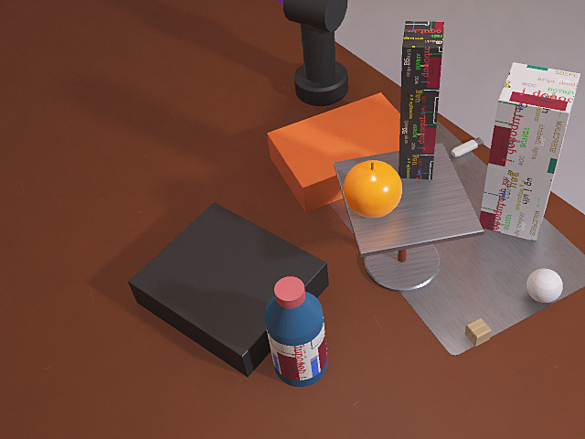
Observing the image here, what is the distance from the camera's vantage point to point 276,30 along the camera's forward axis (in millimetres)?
1260

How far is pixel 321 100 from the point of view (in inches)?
42.92

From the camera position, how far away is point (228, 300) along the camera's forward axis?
0.810m

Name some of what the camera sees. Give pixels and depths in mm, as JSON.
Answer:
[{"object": "bottle", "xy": [296, 334], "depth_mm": 704}, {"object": "box", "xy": [330, 143], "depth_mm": 970}]

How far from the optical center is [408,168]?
0.792 m

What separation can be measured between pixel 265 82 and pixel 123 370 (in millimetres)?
551

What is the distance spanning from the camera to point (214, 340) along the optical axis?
0.782 metres

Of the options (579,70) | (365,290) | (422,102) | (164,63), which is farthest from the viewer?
(579,70)

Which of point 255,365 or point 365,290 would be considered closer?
point 255,365

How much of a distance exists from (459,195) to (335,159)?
21.7 centimetres

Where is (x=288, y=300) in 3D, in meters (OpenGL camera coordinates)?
(-0.004, -0.079, -0.684)

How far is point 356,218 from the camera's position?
2.529 feet

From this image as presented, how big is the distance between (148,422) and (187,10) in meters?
0.841

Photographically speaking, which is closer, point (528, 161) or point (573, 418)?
point (573, 418)

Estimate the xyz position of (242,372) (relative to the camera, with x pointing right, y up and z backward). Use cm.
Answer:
(-5.6, -17.3, -79.1)

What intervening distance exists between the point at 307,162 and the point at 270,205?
0.080m

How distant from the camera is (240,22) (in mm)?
1289

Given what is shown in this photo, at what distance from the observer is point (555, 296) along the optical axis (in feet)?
2.621
